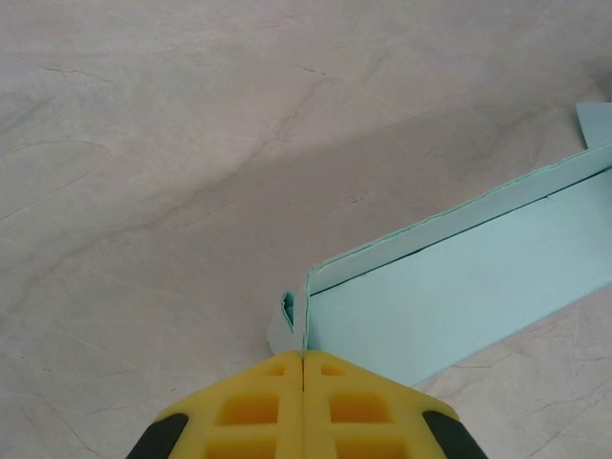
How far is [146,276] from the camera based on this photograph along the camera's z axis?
225mm

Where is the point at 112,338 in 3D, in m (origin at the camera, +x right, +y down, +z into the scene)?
(-0.106, 0.061, 0.211)

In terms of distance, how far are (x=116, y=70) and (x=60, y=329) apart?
0.613ft

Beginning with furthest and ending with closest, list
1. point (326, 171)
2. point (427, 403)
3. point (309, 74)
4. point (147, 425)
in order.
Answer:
point (309, 74), point (326, 171), point (147, 425), point (427, 403)

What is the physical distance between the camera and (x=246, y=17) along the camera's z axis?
1.004 ft

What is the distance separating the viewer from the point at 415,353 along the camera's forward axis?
11.7 centimetres

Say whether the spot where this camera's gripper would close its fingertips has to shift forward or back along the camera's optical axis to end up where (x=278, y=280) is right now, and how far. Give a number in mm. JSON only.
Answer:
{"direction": "forward", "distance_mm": 139}

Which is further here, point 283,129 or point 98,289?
point 283,129

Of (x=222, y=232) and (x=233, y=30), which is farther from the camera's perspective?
(x=233, y=30)

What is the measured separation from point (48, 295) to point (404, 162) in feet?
0.802

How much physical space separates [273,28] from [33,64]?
181 millimetres

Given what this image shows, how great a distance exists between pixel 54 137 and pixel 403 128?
0.246 m

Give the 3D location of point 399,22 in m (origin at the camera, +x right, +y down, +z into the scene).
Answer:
(0.085, -0.179, 0.320)

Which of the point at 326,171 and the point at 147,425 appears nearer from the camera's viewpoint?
the point at 147,425

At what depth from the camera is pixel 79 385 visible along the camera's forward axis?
0.201m

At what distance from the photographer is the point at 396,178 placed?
26.5cm

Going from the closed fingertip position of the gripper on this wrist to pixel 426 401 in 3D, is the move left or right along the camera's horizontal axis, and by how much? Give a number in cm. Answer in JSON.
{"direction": "right", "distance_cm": 2.1}

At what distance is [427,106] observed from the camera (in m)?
0.290

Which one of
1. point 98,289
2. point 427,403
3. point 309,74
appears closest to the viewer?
point 427,403

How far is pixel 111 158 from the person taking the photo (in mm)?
250

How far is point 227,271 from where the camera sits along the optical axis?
0.231 metres

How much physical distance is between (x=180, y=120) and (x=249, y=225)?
0.308 feet

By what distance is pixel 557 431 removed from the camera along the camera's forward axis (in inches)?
8.47

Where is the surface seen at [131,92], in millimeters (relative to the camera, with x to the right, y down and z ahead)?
(-123, -100, 270)

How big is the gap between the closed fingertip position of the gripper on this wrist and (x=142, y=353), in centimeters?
15.1

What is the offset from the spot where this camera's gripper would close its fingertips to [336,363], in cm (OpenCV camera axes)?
(0.7, -0.6, -1.1)

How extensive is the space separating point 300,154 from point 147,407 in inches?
7.16
